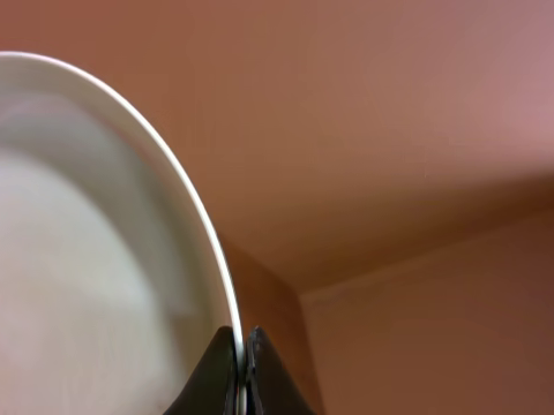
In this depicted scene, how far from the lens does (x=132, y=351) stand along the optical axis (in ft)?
0.369

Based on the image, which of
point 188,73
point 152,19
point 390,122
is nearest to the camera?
point 152,19

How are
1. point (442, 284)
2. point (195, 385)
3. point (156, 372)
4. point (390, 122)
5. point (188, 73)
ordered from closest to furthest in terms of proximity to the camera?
1. point (195, 385)
2. point (156, 372)
3. point (188, 73)
4. point (390, 122)
5. point (442, 284)

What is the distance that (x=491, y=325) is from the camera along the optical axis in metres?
0.773

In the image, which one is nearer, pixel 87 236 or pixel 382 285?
pixel 87 236

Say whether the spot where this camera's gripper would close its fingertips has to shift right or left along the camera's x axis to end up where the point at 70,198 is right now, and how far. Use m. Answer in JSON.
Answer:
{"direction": "left", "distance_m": 0.056}

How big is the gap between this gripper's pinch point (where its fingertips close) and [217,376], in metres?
0.029

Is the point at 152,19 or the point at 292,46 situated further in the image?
the point at 292,46

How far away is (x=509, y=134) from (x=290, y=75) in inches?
14.97

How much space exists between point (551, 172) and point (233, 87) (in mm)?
617

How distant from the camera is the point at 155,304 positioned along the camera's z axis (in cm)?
11.1

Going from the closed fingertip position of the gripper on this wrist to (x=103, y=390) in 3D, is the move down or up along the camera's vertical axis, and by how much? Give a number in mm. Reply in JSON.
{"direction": "down", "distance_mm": 24}

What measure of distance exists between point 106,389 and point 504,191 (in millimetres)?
797

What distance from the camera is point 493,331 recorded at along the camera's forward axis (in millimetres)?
768

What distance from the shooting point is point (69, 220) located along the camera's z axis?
0.114m

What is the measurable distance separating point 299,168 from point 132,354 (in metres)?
0.480

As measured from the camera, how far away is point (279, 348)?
2.386 feet

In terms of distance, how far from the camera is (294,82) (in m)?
0.451

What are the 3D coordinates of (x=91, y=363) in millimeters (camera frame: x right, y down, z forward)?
(-60, 51, 116)

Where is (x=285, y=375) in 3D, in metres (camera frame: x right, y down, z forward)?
(0.001, 0.030, 0.068)

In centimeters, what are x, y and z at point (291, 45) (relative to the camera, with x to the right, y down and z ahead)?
(1.5, -17.8, 41.2)

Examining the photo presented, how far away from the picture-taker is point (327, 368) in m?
0.859

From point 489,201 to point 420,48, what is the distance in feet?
1.415

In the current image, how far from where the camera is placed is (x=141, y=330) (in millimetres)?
112

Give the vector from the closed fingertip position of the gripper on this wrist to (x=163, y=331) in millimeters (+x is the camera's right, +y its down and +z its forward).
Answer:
(-25, 3, 16)

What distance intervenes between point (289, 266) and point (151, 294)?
72.2 centimetres

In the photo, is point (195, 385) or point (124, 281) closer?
point (195, 385)
